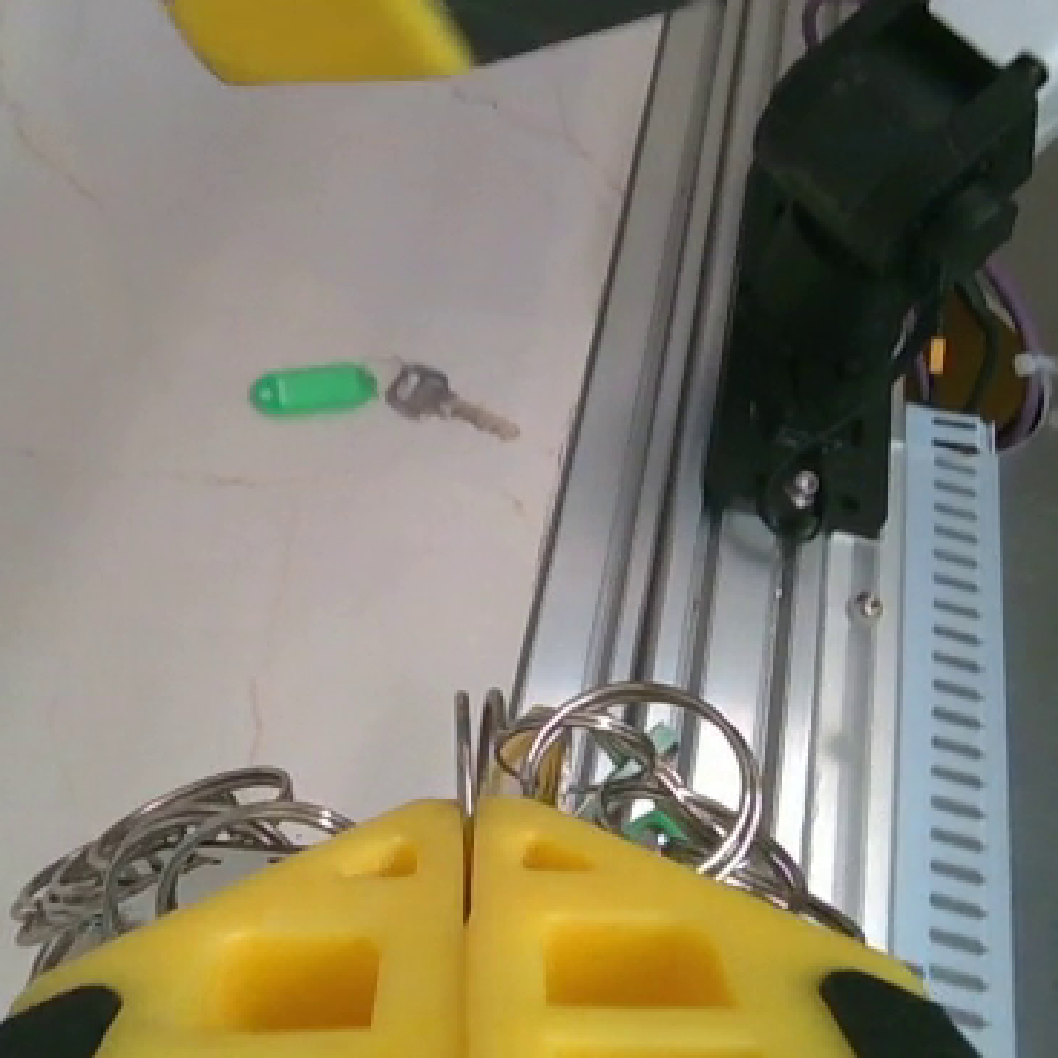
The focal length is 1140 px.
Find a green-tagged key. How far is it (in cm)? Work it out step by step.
Pixel: (340, 386)
Edge pixels: (251, 396), (377, 384)
Size in pixels = sqrt((377 - 251)^2 + (396 - 384)^2) = 127 px
Actual size ≈ 4.9 cm
Depth = focal length * actual size / size in pixels = 1140 * 4.9 / 127 = 44.0 cm
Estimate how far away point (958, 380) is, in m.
0.483
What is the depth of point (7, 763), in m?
0.356
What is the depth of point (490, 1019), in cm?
6.1
